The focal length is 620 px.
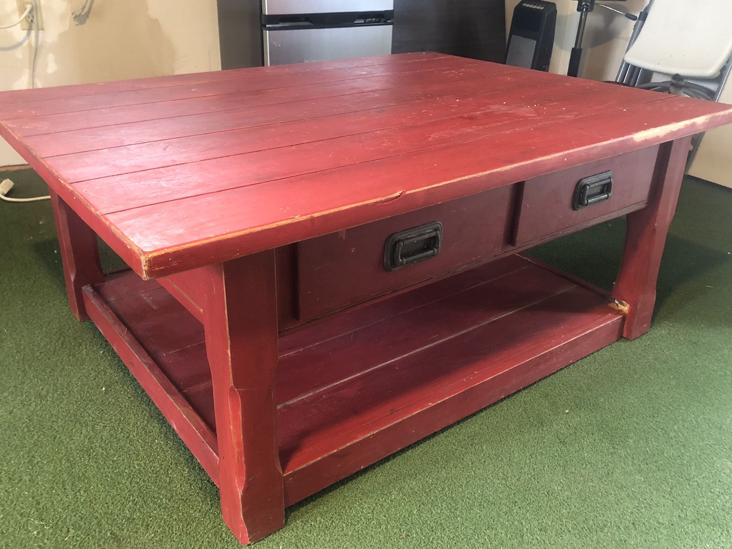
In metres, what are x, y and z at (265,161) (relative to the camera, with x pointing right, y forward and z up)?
(-0.15, 0.93, 0.17)

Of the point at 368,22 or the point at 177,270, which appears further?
the point at 368,22

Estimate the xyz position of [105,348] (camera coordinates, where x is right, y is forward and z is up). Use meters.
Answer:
(-0.61, 1.44, -0.17)

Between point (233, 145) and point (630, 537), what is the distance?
2.99ft

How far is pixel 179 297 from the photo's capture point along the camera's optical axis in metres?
0.95

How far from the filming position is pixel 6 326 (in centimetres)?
150

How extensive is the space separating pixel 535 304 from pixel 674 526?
0.60m

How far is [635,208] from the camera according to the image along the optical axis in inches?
54.1

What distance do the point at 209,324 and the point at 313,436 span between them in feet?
1.09

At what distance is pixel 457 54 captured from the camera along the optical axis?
3.30 metres

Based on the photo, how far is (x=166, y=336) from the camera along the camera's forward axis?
4.40 ft

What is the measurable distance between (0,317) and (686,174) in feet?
8.87

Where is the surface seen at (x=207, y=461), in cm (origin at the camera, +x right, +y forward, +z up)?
(-27, 104, -31)

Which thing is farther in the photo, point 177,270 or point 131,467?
point 131,467

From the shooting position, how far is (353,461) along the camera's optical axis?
3.55 ft

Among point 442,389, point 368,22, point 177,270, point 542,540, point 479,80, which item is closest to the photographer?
point 177,270

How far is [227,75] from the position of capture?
1.55 m

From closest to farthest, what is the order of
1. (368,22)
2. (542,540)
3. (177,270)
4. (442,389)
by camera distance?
1. (177,270)
2. (542,540)
3. (442,389)
4. (368,22)

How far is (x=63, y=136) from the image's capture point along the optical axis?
3.37 ft

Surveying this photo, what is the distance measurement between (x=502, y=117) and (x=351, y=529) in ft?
2.61

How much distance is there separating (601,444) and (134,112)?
1.11 m

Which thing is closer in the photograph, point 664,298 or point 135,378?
point 135,378

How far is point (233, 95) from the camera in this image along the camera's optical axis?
1.35m
